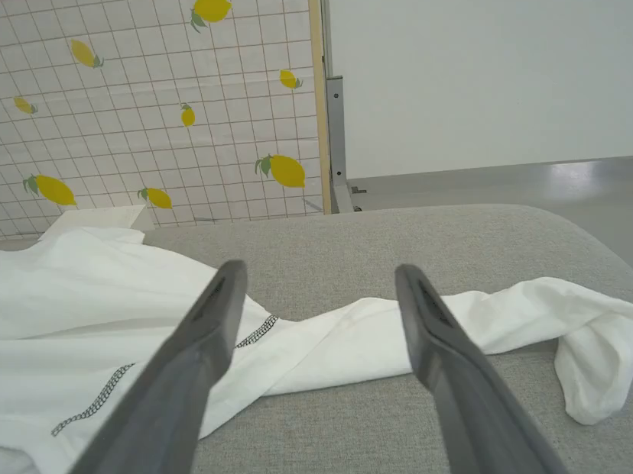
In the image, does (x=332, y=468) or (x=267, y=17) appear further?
(x=267, y=17)

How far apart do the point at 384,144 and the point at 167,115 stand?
58.0 cm

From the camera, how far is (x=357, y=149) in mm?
1081

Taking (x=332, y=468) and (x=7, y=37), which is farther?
(x=7, y=37)

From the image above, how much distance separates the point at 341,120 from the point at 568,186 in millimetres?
736

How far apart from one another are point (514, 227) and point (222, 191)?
27.71 inches

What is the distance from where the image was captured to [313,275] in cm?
34.7

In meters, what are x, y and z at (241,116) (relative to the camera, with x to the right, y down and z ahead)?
(-0.168, -0.270, 0.837)

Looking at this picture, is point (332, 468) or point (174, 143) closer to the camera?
point (332, 468)

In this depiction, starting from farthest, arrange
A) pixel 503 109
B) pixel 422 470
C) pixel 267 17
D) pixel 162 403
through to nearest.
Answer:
pixel 503 109
pixel 267 17
pixel 422 470
pixel 162 403

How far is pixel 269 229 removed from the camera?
0.427m

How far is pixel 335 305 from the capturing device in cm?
31.2

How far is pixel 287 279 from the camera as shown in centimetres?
34.5

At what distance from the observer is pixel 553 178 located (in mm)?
1201

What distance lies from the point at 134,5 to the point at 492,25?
31.66 inches

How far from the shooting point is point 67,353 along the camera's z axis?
0.864ft

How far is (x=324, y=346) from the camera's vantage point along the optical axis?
26.8 cm

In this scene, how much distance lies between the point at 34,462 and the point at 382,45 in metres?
0.996

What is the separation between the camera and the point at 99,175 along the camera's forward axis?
2.989 feet

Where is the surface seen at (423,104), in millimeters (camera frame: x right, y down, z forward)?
(286, -354, 1012)

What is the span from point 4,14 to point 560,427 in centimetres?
106.9

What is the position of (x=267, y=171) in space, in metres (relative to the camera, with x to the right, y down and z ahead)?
(-0.121, -0.160, 0.913)

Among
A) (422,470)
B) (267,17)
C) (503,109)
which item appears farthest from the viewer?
(503,109)
